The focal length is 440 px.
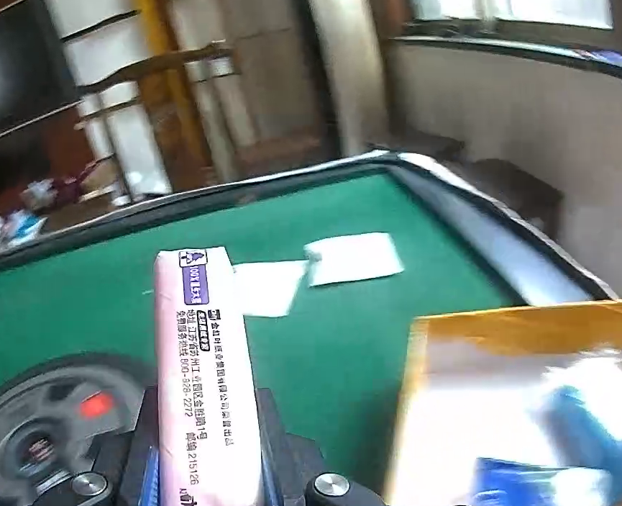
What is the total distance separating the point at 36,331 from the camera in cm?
41.0

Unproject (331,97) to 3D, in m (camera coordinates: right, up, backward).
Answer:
(0.125, 0.757, -2.097)

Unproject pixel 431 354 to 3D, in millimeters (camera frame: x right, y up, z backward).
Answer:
(79, -62, -273)

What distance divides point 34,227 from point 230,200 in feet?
6.773

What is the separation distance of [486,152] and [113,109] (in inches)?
78.55

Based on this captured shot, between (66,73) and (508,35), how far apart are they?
2238 mm

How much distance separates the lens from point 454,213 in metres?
0.469

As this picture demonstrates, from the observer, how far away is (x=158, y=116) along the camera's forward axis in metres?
1.334

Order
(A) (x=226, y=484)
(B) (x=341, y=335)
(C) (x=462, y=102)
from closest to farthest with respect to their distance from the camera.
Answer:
(A) (x=226, y=484) < (B) (x=341, y=335) < (C) (x=462, y=102)

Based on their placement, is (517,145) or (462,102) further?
(462,102)

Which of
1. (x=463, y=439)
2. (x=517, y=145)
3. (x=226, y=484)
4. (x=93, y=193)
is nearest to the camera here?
(x=226, y=484)

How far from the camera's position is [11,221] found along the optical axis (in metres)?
2.297

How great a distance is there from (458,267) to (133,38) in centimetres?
246.0

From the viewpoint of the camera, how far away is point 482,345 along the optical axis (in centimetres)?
26.5

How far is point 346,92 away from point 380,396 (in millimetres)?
1977

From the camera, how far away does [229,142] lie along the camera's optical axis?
2.440 m

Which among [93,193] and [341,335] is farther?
[93,193]

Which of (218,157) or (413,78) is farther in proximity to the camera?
(218,157)

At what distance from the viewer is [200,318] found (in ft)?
0.353

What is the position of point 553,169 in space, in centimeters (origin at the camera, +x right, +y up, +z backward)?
(75.8, 26.7, -120.8)

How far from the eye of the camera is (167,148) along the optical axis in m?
1.362

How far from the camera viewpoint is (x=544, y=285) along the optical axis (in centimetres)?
33.8
